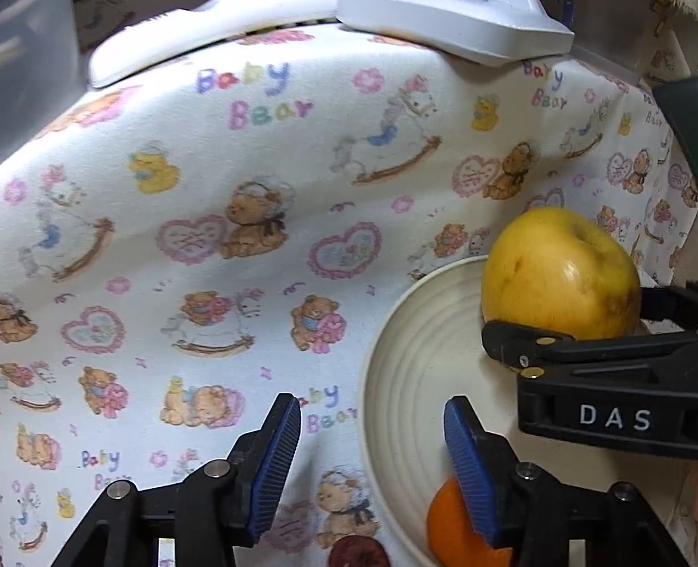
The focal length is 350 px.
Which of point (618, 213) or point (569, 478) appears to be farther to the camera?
point (618, 213)

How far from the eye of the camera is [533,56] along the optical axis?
0.11m

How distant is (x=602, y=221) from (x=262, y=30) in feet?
0.79

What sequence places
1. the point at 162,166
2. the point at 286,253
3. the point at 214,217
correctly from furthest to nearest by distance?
the point at 286,253
the point at 214,217
the point at 162,166

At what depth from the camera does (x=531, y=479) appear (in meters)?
0.06

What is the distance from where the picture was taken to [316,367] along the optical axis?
0.18 m

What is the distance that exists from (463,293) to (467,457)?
0.397 ft

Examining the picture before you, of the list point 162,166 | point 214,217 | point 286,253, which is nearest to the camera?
point 162,166

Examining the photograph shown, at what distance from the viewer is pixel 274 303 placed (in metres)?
0.17

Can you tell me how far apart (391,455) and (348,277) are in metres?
0.09

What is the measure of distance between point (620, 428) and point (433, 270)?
14.2 cm

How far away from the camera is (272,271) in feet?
0.51

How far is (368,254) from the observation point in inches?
6.69

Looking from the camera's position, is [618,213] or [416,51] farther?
[618,213]

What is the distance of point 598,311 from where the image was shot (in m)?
0.11

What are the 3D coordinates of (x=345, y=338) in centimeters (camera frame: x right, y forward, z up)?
(-0.2, 18.8, -3.0)

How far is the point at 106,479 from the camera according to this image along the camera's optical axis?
13.3 cm

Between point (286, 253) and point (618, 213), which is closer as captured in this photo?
point (286, 253)

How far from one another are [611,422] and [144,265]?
6.62 inches

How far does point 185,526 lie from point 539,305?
5.62 inches

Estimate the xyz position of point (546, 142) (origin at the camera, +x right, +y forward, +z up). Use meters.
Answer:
(0.103, 0.153, 0.078)

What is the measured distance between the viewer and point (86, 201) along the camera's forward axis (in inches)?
3.66

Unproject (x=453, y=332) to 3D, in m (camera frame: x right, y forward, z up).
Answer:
(0.057, 0.184, -0.027)
